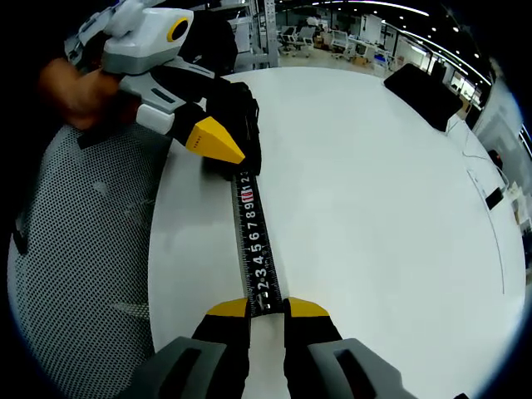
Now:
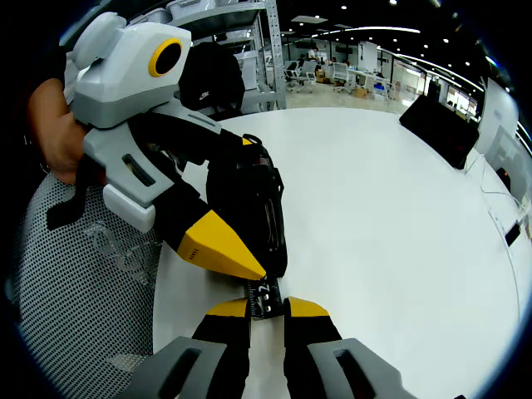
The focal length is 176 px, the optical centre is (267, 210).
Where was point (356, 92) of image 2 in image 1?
[354, 60]
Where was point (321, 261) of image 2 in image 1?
[292, 168]
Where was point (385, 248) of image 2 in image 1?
[349, 165]
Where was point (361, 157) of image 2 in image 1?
[337, 104]
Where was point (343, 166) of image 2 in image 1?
[319, 109]
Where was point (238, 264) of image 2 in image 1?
[227, 146]
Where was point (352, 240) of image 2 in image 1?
[320, 156]
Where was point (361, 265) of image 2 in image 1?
[326, 173]
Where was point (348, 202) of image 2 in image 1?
[319, 132]
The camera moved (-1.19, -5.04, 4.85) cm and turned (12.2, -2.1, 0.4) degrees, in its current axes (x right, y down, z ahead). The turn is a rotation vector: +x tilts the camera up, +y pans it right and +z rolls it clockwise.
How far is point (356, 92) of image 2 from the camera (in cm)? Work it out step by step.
Same point in image 1: (354, 60)
Lens distortion: too large to triangulate
Depth ≈ 266.0 cm
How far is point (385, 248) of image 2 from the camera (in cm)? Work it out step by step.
Same point in image 1: (349, 165)
Lens distortion: too large to triangulate
Depth ≈ 14.2 cm
